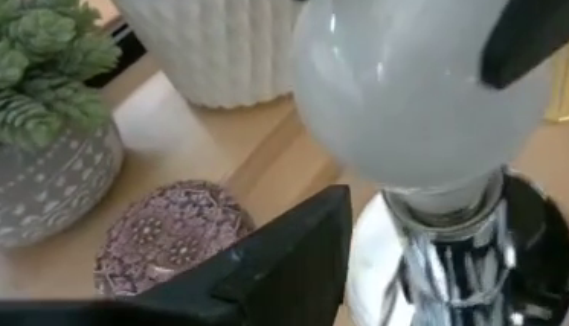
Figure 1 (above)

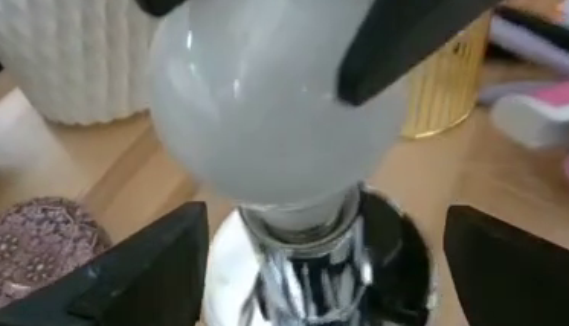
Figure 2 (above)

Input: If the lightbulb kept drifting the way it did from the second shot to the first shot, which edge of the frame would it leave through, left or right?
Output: right
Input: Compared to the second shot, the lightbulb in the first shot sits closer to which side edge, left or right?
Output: right
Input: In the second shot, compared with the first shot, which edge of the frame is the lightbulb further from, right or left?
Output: right
